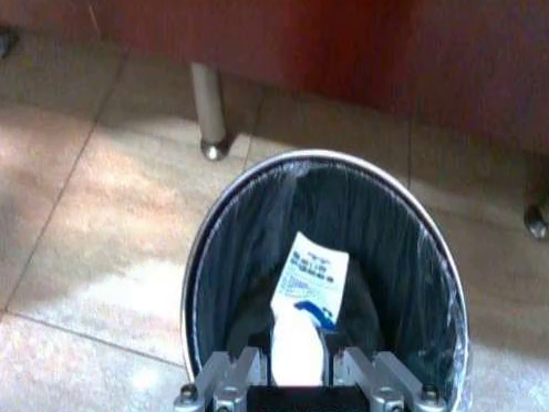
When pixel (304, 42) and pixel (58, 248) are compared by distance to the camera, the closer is pixel (304, 42).
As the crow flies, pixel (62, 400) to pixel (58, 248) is 192 mm.
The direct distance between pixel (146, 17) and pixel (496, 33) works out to 417 mm.
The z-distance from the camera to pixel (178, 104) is 737 mm.
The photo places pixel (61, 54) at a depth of 783 mm.
